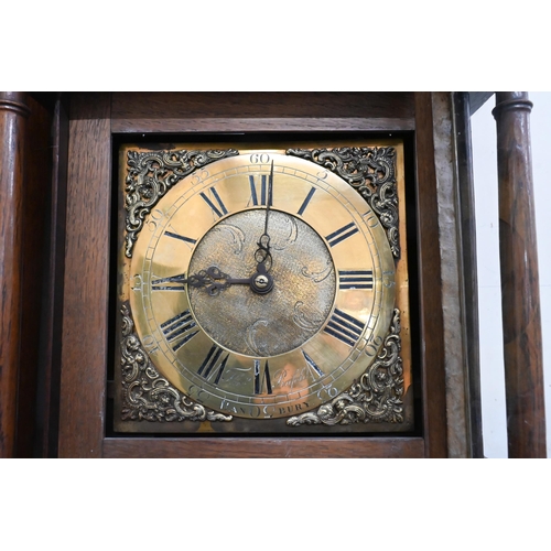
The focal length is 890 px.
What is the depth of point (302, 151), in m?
0.92
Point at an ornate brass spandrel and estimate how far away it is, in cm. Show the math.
Position in the image: (367, 391)
Edge pixels: (290, 425), (401, 359)
Apparent span = sqrt((401 - 290)**2 + (425 - 359)**2) = 129 px
True span ~ 12.9 cm
Depth = focal length * true span / apparent span = 890 * 12.9 / 129 = 89.0 cm
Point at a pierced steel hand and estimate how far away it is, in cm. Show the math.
Position in the image: (215, 281)
Edge pixels: (151, 282), (272, 280)
Apparent span = sqrt((272 - 151)**2 + (282 - 280)**2) = 121 px
True span ~ 12.3 cm
Depth = focal length * true span / apparent span = 890 * 12.3 / 121 = 90.5 cm
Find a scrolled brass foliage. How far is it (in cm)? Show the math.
Position in the image: (152, 386)
Edge pixels: (120, 309), (181, 420)
Apparent span = sqrt((181 - 120)**2 + (420 - 309)**2) = 127 px
True span ~ 12.7 cm
Depth = focal length * true span / apparent span = 890 * 12.7 / 127 = 89.0 cm
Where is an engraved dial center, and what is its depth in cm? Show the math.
Position in the image: (273, 292)
Edge pixels: (254, 356), (276, 211)
Apparent span = sqrt((276 - 254)**2 + (356 - 211)**2) = 147 px
True span ~ 14.8 cm
Depth = focal length * true span / apparent span = 890 * 14.8 / 147 = 89.6 cm
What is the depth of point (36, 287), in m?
0.87
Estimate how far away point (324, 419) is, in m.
0.88
